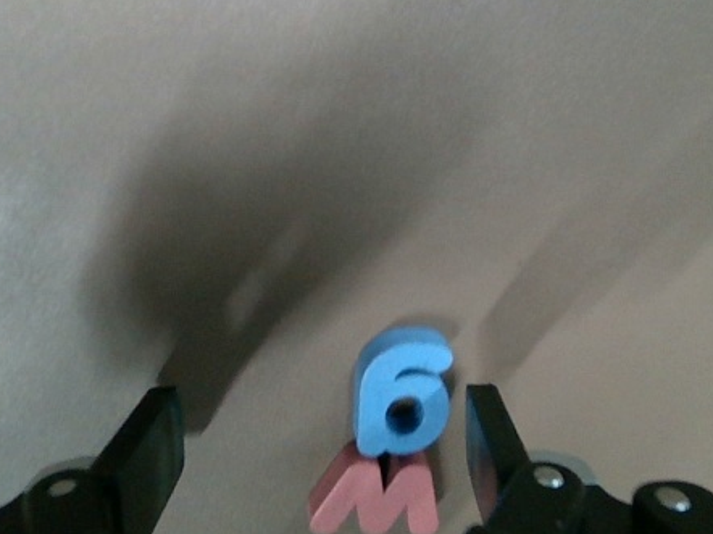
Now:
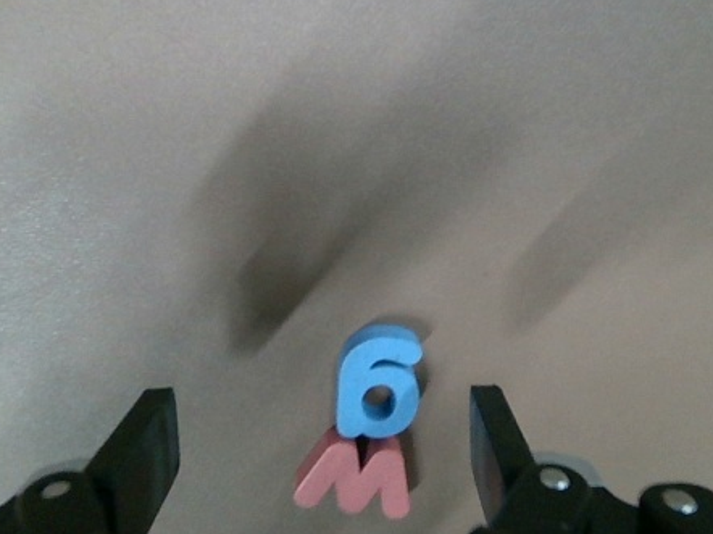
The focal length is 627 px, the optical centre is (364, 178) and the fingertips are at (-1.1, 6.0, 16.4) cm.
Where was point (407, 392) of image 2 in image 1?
[435, 403]
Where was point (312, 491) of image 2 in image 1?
[330, 516]
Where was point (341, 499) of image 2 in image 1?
[363, 522]
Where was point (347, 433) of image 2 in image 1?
[369, 450]
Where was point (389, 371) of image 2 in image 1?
[415, 380]
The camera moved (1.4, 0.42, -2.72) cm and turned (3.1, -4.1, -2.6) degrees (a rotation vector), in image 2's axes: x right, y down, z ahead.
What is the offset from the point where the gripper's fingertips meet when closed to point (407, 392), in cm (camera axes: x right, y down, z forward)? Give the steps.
In image 1: (435, 403)
Lens distortion: small
Corrected for the turn = (435, 403) rotated by (-3.1, 4.1, 2.6) degrees = (471, 449)
Parallax in x = 471 - 407 = 64 px
Pixels from centre = 471 - 364 = 107 px
Depth = (focal length * move right - pixels from centre * move ahead) / parallax = (627 * 1.4 - 107 * (-2.72)) / 64 = (877.8 - (-291.04)) / 64 = 1168.84 / 64 = 18.3 cm
Right of the camera = (x - centre x) * depth / focal length = (407 - 364) * 18.3 / 627 = 1.3 cm
Down from the camera = (y - centre y) * depth / focal length = (392 - 178) * 18.3 / 627 = 6.2 cm
From the fingertips = (right, down, depth) - fingertips = (1.3, 6.2, 18.3) - (-1.1, 6.0, 16.4) = (2.4, 0.2, 1.9) cm
Between the fingers? no
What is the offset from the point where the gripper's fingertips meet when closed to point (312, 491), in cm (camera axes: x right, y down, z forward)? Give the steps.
In image 1: (330, 516)
Lens distortion: small
Corrected for the turn = (330, 516) rotated by (-3.1, 4.1, 2.6) degrees = (358, 559)
Parallax in y = 559 - 491 = 68 px
Pixels from centre = 559 - 178 = 381 px
Depth = (focal length * move down - pixels from centre * move ahead) / parallax = (627 * 0.42 - 381 * (-2.72)) / 68 = (263.34 - (-1036.32)) / 68 = 1299.66 / 68 = 19.1 cm
Right of the camera = (x - centre x) * depth / focal length = (312 - 364) * 19.1 / 627 = -1.6 cm
Down from the camera = (y - centre y) * depth / focal length = (491 - 178) * 19.1 / 627 = 9.5 cm
From the fingertips = (right, down, depth) - fingertips = (-1.6, 9.5, 19.1) - (-1.1, 6.0, 16.4) = (-0.5, 3.5, 2.7) cm
Between the fingers? no
